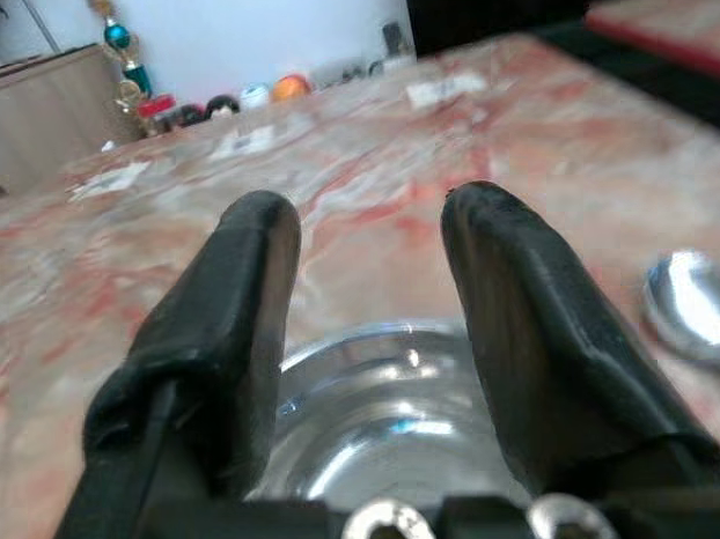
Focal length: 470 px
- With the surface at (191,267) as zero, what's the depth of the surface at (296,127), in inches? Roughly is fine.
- It's 23 inches deeper.
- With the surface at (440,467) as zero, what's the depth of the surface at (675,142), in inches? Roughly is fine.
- It's 7 inches deeper.
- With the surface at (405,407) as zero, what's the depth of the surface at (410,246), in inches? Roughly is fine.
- It's 5 inches deeper.
